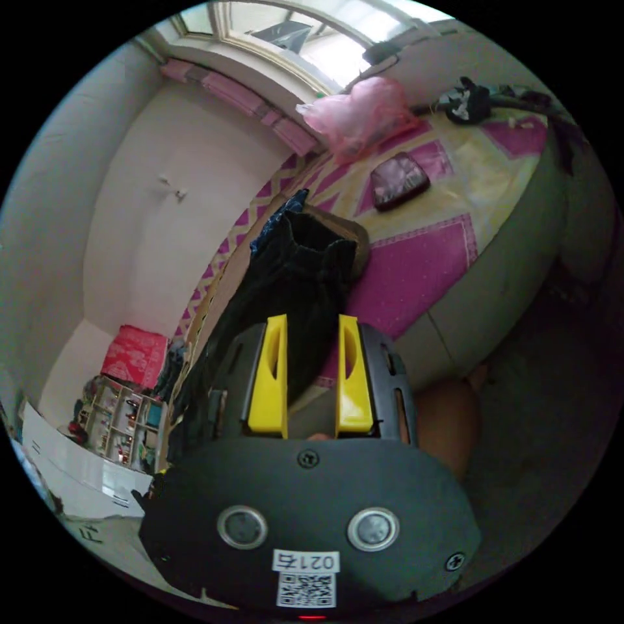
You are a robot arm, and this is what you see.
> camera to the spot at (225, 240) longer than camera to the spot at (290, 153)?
yes
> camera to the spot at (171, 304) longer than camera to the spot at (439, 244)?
yes
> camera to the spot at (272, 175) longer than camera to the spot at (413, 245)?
yes
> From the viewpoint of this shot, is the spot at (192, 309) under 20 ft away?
yes
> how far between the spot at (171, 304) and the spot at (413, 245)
12.5 ft
